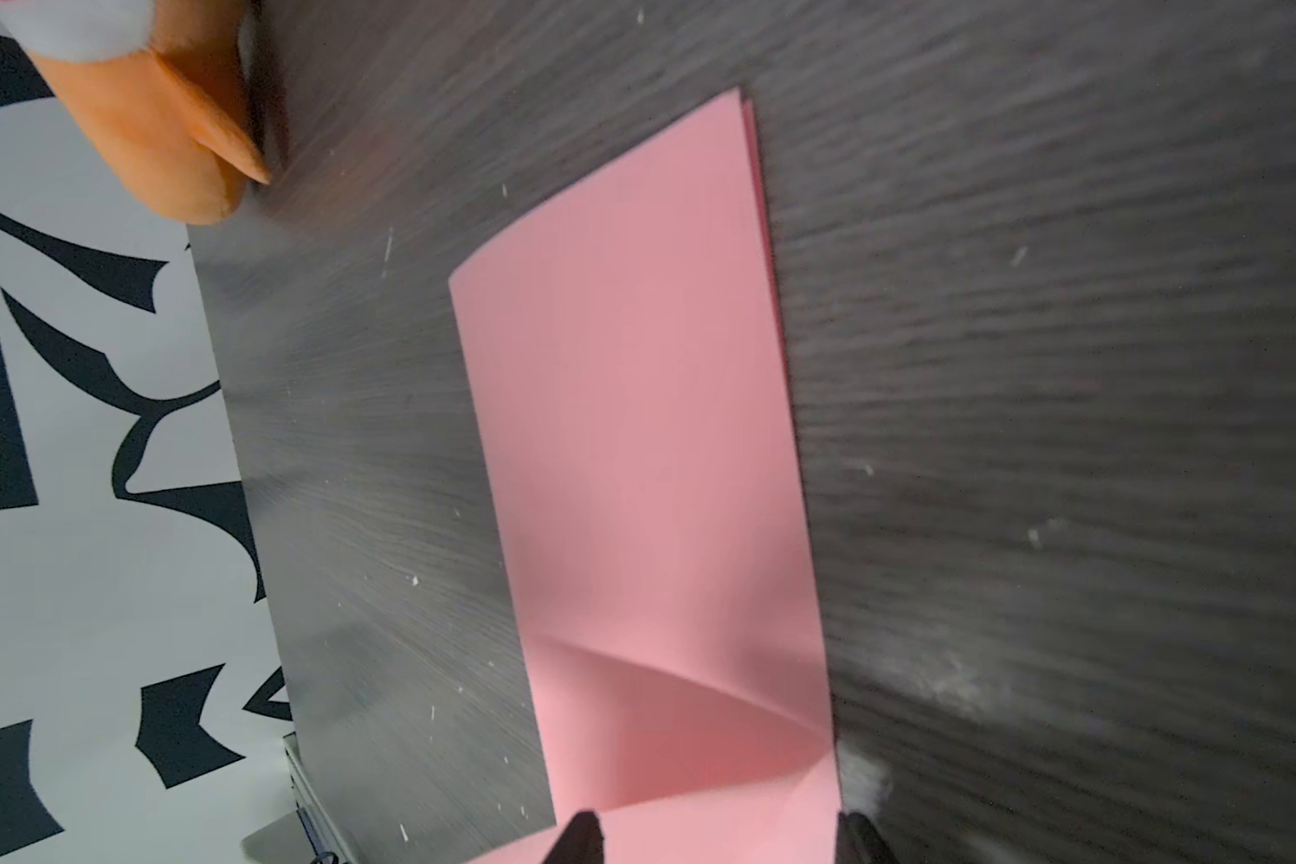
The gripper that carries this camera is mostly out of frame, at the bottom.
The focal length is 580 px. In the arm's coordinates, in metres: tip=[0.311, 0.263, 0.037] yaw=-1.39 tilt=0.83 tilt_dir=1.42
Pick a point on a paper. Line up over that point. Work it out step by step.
Paper: at (614, 301)
Going straight down, the gripper lands at: (789, 782)
Gap right in the picture ≈ -0.044 m
Gap up in the picture ≈ 0.081 m
Picture right, in the arm's axes = (cos(yaw), sin(yaw)) = (cos(-1.39), sin(-1.39)) = (0.180, -0.984)
Picture up, in the arm's axes = (-sin(yaw), cos(yaw)) = (0.984, 0.180)
Move = gap right * picture right + gap up * picture up = -0.044 * (0.180, -0.984) + 0.081 * (0.984, 0.180) = (0.072, 0.058) m
Goal = tip + move = (0.311, 0.263) + (0.072, 0.058) = (0.383, 0.321) m
Distance to move = sqrt(0.072^2 + 0.058^2) = 0.092 m
Lined up before moving (within 0.02 m)? 0.092 >= 0.02, so no
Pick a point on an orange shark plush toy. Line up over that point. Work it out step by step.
Orange shark plush toy: at (129, 49)
Going straight down, the gripper lands at: (789, 782)
Gap right in the picture ≈ -0.272 m
Gap up in the picture ≈ 0.179 m
Picture right, in the arm's axes = (cos(yaw), sin(yaw)) = (cos(-1.39), sin(-1.39)) = (0.180, -0.984)
Picture up, in the arm's axes = (-sin(yaw), cos(yaw)) = (0.984, 0.180)
Move = gap right * picture right + gap up * picture up = -0.272 * (0.180, -0.984) + 0.179 * (0.984, 0.180) = (0.127, 0.300) m
Goal = tip + move = (0.311, 0.263) + (0.127, 0.300) = (0.438, 0.563) m
Distance to move = sqrt(0.127^2 + 0.300^2) = 0.326 m
Lined up before moving (within 0.02 m)? 0.326 >= 0.02, so no
